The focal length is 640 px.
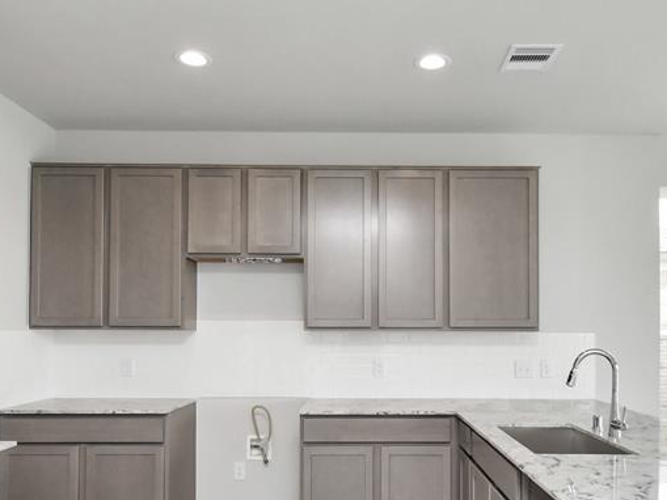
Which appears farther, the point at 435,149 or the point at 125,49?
the point at 435,149

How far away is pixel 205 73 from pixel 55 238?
1.52 meters

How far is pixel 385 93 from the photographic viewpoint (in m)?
3.76

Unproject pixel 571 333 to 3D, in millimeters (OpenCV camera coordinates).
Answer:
(1667, 583, 4301)

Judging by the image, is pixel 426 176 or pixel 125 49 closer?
pixel 125 49

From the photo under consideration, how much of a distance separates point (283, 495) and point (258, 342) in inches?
42.5

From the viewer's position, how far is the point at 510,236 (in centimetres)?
407

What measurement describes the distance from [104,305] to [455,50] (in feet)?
8.58

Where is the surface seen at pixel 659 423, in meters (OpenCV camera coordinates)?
(1.59, 0.84, 2.93)

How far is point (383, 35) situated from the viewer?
9.93 ft

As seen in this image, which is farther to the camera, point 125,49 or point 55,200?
point 55,200

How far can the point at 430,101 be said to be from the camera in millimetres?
3866

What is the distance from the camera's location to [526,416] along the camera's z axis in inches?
131

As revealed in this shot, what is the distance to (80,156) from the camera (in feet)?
15.1

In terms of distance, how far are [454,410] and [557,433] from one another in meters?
0.75

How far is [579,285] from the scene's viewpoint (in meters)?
4.34

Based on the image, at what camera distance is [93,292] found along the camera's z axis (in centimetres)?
412

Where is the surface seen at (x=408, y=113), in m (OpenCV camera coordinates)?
(0.48, -0.84, 4.09)

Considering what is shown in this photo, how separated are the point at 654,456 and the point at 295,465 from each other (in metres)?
2.66

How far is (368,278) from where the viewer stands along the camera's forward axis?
162 inches

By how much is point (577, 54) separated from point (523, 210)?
3.77 feet
